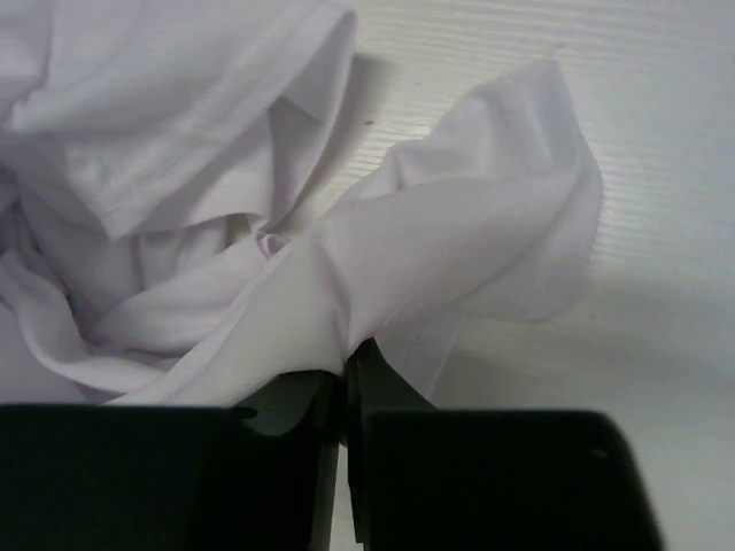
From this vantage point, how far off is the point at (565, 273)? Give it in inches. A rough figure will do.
Estimated at 6 inches.
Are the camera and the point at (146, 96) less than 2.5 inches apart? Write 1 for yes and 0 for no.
0
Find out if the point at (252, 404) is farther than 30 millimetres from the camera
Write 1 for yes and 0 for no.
1
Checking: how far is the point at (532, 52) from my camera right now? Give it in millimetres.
Estimated at 157 millimetres.
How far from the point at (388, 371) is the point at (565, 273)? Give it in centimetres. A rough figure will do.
About 9 centimetres apart.
